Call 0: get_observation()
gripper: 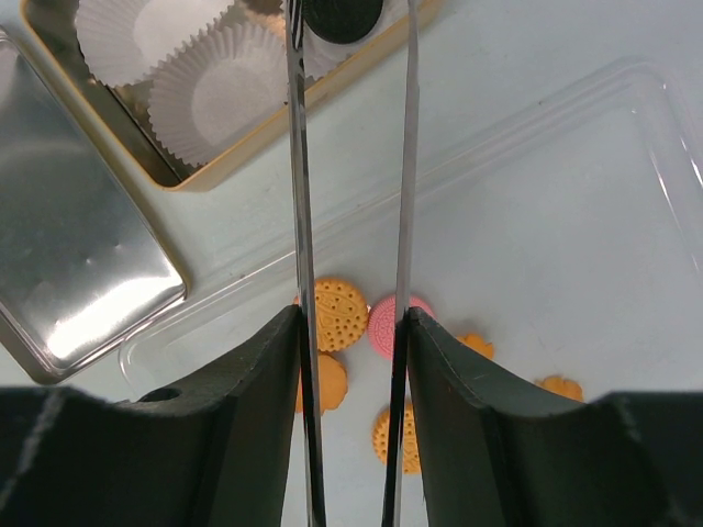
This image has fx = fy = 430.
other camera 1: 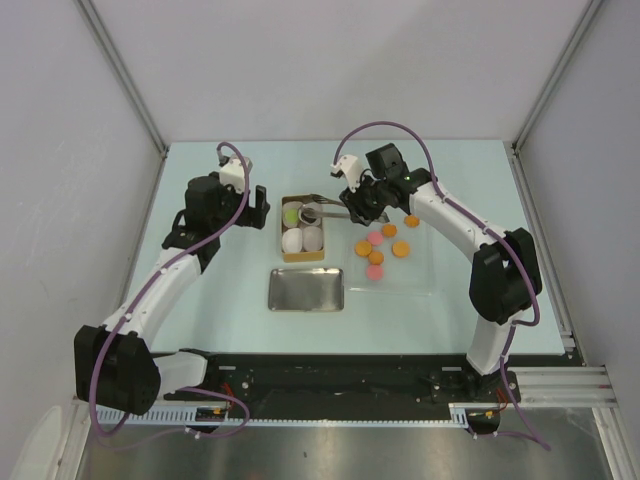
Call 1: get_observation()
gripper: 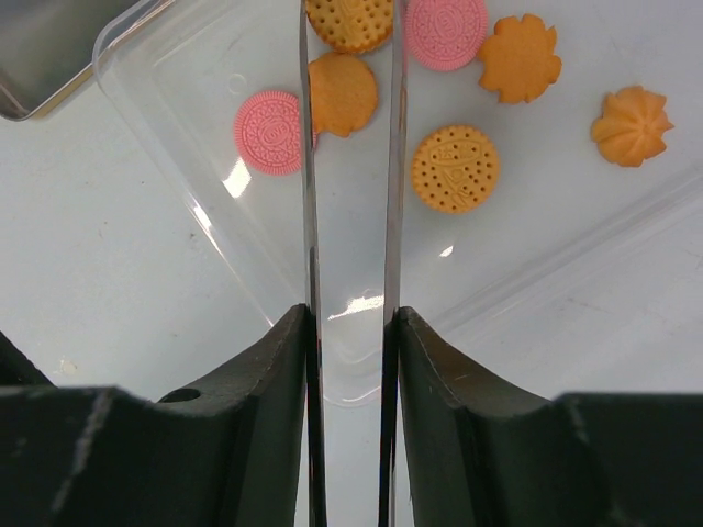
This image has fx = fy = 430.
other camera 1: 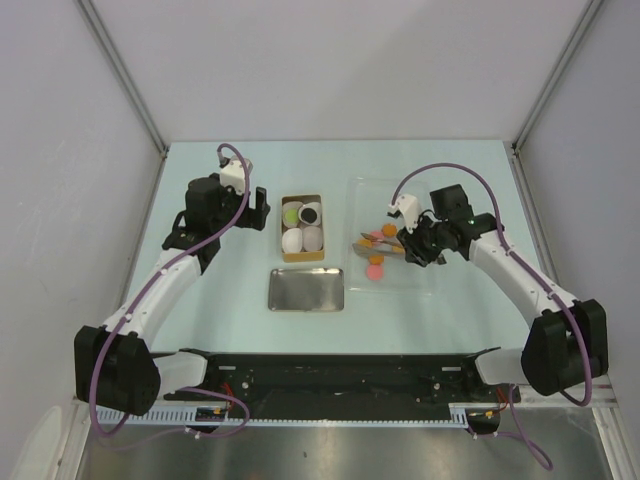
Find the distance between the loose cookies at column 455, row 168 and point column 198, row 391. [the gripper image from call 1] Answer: about 192 mm
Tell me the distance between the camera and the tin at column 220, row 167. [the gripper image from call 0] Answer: about 231 mm
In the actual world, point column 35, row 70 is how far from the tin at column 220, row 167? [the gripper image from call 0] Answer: about 132 mm
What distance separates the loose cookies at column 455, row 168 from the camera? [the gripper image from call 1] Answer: about 234 mm
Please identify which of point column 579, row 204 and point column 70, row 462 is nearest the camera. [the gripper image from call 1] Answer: point column 70, row 462
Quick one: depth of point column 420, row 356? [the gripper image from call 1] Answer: about 98 mm
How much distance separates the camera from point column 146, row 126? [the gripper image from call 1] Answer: about 237 mm
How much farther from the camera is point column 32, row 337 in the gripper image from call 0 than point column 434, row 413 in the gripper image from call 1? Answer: 198 mm
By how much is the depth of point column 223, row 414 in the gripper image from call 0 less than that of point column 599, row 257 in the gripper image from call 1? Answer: 195 mm
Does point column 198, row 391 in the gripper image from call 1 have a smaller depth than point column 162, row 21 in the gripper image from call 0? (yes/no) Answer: yes
